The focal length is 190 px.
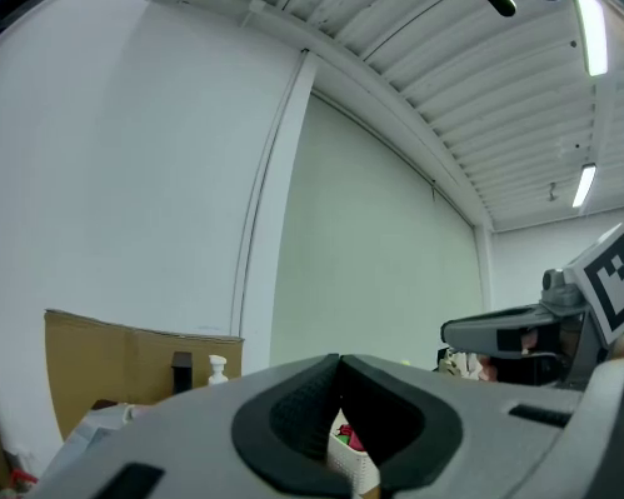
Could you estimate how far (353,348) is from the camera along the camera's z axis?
95.7 cm

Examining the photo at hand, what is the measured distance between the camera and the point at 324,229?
1.032 metres

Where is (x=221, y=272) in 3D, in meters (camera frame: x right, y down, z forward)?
(-0.282, 0.067, 0.569)

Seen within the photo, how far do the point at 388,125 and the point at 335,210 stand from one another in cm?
115.8

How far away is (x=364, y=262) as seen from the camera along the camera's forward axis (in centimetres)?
113.8

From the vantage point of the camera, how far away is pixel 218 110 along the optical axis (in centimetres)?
66.8

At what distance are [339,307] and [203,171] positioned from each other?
86.2cm

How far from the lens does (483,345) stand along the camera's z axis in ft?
0.363

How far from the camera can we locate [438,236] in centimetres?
181.9

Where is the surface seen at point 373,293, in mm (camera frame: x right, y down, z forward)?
(383, 276, 1121)

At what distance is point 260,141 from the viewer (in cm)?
74.1

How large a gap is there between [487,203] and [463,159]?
1.469m

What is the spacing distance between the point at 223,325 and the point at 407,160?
2143 millimetres

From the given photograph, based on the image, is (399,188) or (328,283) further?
(399,188)

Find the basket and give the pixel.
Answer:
(348, 453)

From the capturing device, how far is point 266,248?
630 millimetres

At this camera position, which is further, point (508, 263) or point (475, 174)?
point (508, 263)
